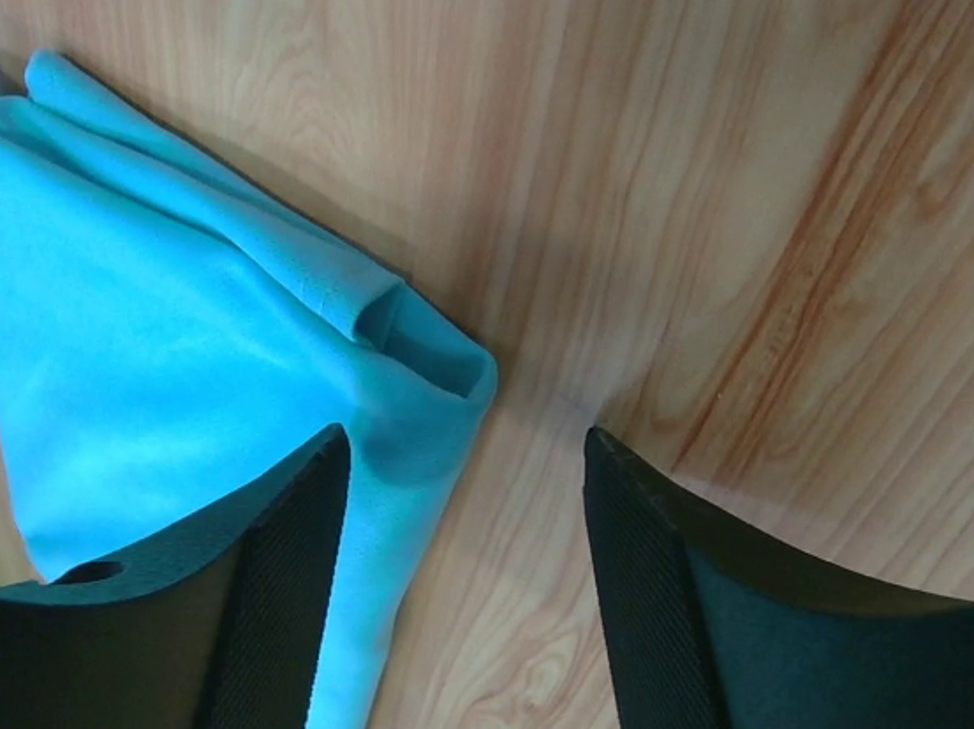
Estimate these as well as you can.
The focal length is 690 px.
### Work out how far left or right the teal cloth at <168, 328> is from the claw. Measure in centimeters.
About 7.9 centimetres to the left, I think.

### Question for the scene: gripper goes 2 centimetres ahead in its facing direction — is the teal cloth at <168, 328> still beyond it? True or false?
true

